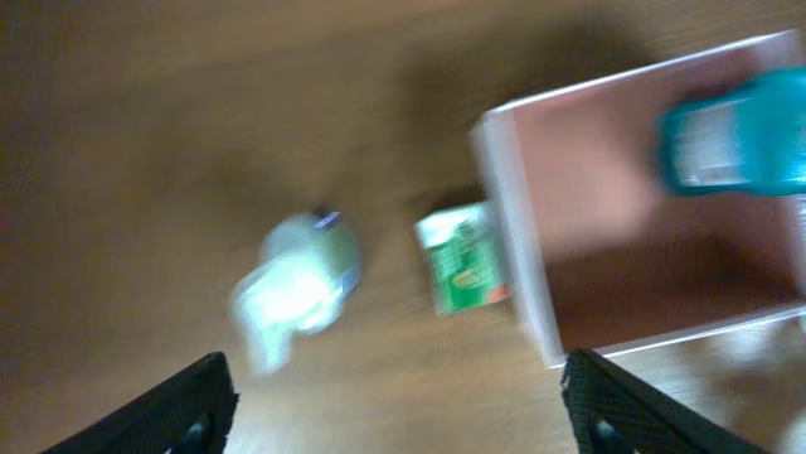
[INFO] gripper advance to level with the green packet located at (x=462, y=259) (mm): 238
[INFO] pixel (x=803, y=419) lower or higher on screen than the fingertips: lower
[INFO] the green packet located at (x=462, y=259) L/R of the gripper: right
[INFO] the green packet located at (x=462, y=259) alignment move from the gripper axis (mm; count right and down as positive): (50, 109)
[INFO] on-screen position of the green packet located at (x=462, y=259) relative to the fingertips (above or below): above
